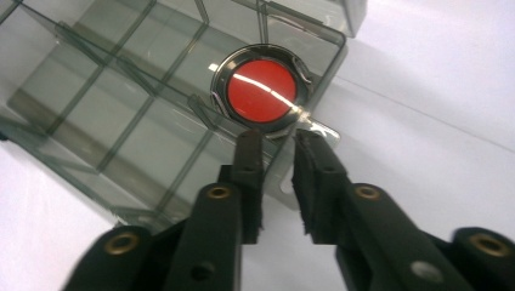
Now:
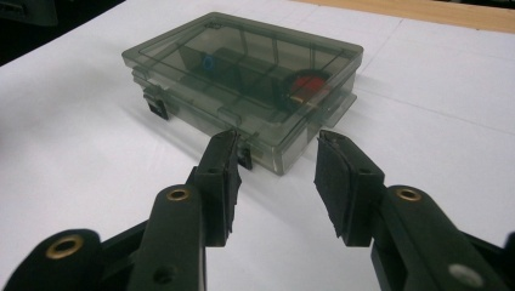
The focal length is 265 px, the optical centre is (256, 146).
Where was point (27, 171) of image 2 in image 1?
out of view
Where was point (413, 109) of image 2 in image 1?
[421, 122]
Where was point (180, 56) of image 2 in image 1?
[25, 20]
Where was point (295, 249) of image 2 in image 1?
out of view
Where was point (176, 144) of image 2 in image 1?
[60, 197]
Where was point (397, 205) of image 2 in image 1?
on the gripper
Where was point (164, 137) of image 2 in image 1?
[39, 182]
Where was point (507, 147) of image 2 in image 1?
out of view
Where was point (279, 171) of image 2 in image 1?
hidden
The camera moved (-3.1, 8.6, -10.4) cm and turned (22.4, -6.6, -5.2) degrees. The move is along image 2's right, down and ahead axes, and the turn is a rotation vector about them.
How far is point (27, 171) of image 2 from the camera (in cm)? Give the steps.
In image 1: out of view, so can't triangulate
Depth ≈ 26.9 cm
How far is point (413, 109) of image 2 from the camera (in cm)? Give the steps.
In image 1: (421, 122)
Lens distortion: small
With the camera's turn undone = (421, 122) rotated by (-22.4, 6.6, 5.2) degrees = (475, 250)
Parallax in y = 250 - 109 = 141 px
Pixels from centre = 250 - 146 = 104 px
Depth = (focal length × move down - pixels from centre × move ahead) / parallax = (265 × 8.6 - 104 × (-10.4)) / 141 = (2279 - (-1081.6)) / 141 = 3360.6 / 141 = 23.8 cm
